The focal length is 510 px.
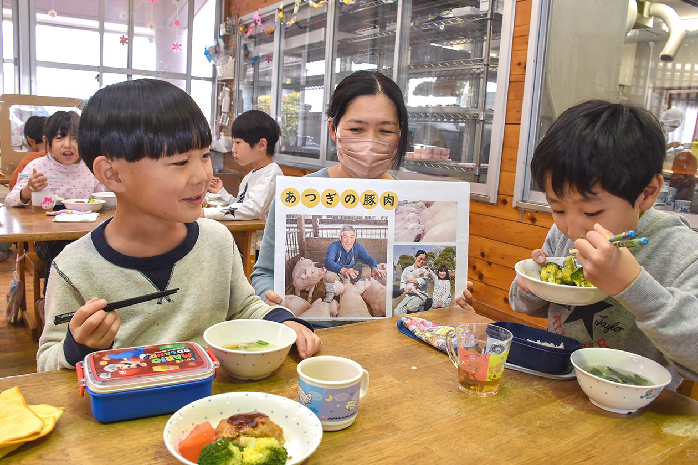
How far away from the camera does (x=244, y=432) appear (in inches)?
27.0

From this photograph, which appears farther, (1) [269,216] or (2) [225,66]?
(2) [225,66]

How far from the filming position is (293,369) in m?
1.01

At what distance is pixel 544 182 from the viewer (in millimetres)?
1157

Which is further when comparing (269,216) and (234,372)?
(269,216)

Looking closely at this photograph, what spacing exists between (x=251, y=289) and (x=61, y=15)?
24.0 ft

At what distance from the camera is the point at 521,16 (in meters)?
3.16

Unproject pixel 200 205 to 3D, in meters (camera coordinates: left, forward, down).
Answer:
(0.33, 1.11, -0.06)

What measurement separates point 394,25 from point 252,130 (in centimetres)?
170

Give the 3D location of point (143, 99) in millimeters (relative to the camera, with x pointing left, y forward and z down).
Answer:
(433, 1070, -281)

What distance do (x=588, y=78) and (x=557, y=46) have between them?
0.91 ft

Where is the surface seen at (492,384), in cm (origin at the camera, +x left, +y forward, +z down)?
(-26, 94, 28)

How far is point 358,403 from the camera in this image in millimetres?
827

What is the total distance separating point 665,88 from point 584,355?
2143mm

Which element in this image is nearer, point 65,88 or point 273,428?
point 273,428

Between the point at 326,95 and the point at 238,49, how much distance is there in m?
2.60

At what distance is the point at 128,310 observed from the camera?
110 centimetres

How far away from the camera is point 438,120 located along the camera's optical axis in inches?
157

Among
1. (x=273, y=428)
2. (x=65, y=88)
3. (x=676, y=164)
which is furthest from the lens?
(x=65, y=88)

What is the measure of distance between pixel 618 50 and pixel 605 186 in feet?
7.13

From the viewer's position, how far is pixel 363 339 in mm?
1187

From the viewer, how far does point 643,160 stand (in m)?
1.07

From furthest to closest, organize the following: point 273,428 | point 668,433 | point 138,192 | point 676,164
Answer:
point 676,164
point 138,192
point 668,433
point 273,428
